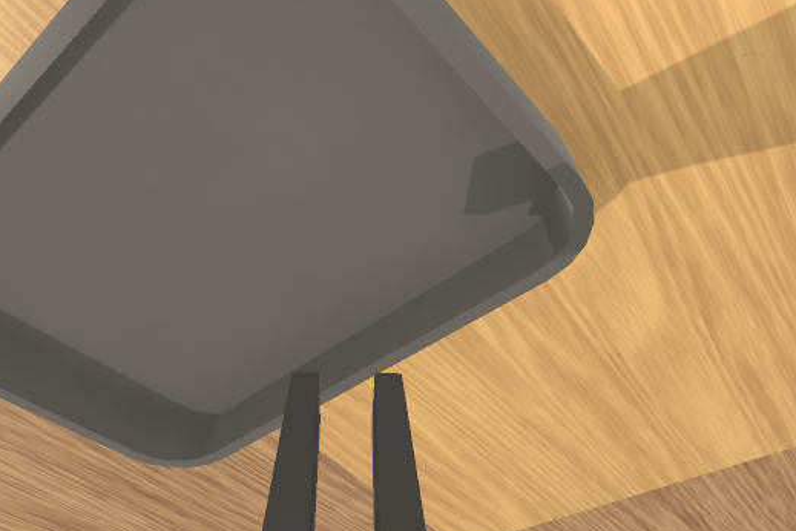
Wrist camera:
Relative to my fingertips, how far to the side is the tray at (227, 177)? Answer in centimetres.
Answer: 2.5 cm left
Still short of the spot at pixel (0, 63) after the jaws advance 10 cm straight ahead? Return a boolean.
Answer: false
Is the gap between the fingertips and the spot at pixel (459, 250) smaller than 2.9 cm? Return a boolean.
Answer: false
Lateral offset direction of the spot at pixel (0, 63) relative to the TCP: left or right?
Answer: left
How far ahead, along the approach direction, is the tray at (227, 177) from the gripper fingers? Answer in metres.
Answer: about 0.040 m
